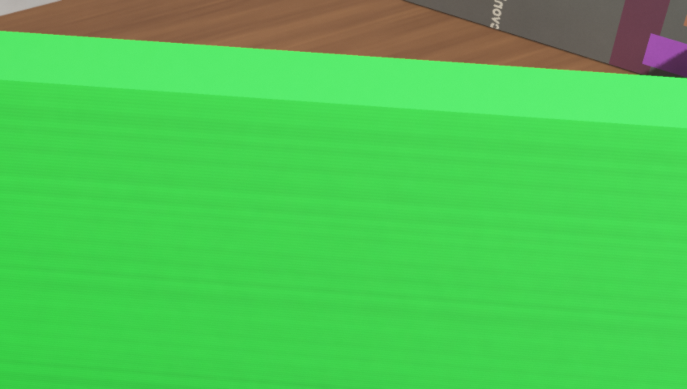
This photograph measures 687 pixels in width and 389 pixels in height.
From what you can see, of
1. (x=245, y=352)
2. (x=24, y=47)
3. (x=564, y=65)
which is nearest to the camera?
(x=24, y=47)

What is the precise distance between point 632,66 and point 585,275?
19.4 cm

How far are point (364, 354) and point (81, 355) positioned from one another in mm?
45

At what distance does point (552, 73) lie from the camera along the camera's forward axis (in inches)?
5.29

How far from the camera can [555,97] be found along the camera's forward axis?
131mm

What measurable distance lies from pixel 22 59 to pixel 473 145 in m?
0.06

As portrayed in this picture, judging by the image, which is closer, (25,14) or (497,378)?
(497,378)

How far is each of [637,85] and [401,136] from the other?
0.03 m

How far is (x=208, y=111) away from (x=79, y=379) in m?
0.06

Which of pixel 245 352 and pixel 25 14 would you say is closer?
pixel 245 352

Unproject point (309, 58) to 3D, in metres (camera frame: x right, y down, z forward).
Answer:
(-0.004, -0.017, 0.135)

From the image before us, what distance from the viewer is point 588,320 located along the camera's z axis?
0.506ft

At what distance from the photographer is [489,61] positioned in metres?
0.33

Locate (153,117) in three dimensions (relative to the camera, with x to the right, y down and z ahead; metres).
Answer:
(-0.024, -0.009, 0.133)

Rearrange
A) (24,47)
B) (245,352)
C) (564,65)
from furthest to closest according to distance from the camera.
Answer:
(564,65) > (245,352) > (24,47)

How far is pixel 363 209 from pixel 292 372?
1.53 inches

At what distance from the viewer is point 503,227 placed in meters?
0.14

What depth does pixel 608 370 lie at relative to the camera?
16.2cm

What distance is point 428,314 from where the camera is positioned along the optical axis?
0.16 metres

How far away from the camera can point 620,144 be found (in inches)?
5.13

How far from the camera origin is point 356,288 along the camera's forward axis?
153 millimetres

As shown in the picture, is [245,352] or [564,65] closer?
[245,352]

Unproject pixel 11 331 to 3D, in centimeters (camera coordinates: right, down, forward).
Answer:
(-5.1, 2.1, 16.6)
